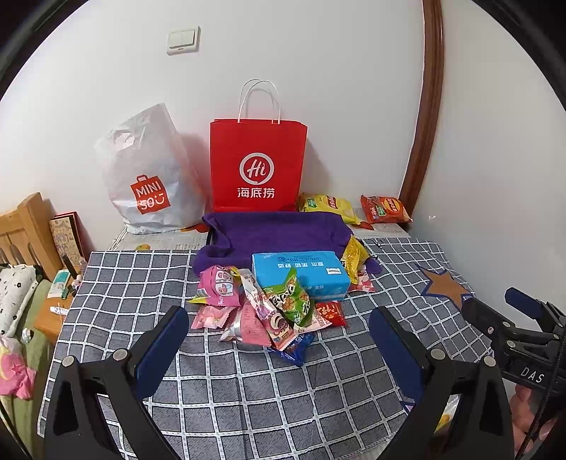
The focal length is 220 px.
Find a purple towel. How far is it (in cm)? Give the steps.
Pixel: (240, 235)
Endpoints: (210, 243), (349, 228)
Size in the image = sqrt((349 - 210)^2 + (243 - 228)^2) = 140 px
Physical size ≈ 33.7 cm
Depth = focal length * physical size / size in the image = 220 * 33.7 / 140 = 53.0 cm
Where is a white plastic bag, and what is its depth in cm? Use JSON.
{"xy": [152, 185], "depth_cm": 44.0}
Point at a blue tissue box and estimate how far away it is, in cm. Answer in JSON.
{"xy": [321, 274], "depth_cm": 34.7}
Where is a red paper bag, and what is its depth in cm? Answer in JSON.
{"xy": [256, 157], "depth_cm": 49.1}
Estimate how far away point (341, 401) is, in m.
0.217
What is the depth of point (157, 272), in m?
0.383
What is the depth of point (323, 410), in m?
0.208
